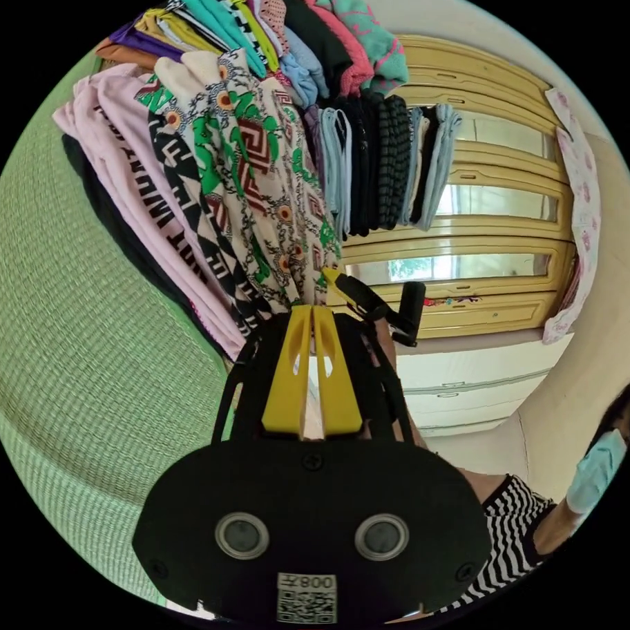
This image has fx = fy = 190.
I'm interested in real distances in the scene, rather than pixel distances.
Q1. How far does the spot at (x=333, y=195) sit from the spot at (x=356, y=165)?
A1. about 99 mm

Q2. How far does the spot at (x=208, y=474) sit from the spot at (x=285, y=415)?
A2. about 34 mm

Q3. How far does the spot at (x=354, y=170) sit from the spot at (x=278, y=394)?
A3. about 527 mm

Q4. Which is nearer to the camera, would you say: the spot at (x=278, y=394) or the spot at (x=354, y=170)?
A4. the spot at (x=278, y=394)

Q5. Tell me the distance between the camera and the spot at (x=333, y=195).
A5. about 453 mm

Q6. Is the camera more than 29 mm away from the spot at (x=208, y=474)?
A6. yes

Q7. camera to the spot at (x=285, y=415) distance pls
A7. about 65 mm

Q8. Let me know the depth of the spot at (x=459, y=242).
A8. about 721 mm

